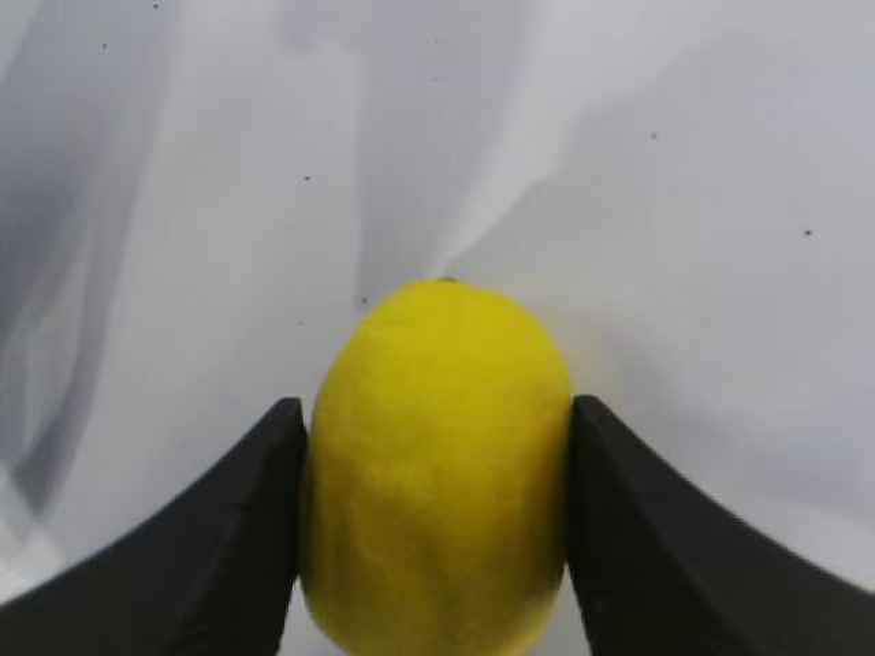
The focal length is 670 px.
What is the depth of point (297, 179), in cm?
15.6
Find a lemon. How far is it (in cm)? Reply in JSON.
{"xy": [434, 466], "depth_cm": 9.7}
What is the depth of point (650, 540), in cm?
7.7
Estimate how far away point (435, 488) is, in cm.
9.7
